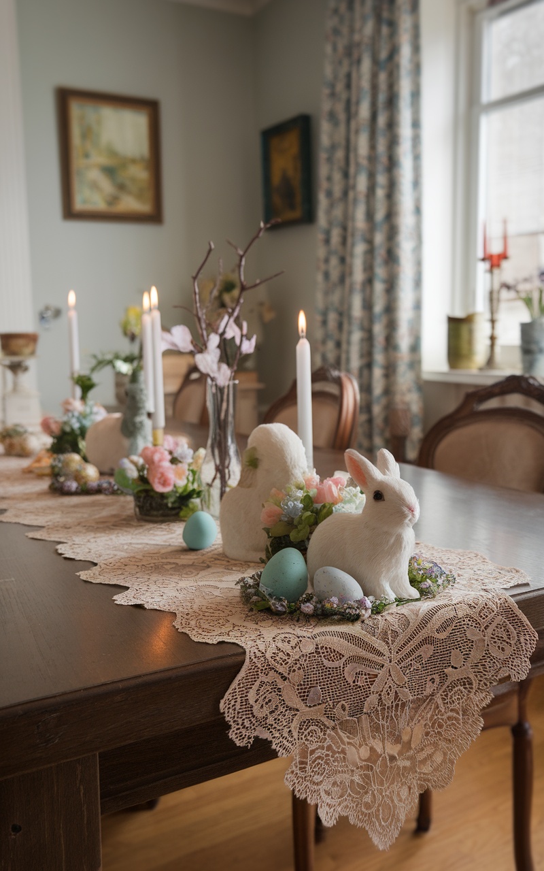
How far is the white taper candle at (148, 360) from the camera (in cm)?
141.6
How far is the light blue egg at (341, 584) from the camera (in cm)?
73.2
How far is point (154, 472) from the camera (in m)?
1.190
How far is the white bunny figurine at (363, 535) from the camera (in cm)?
75.3
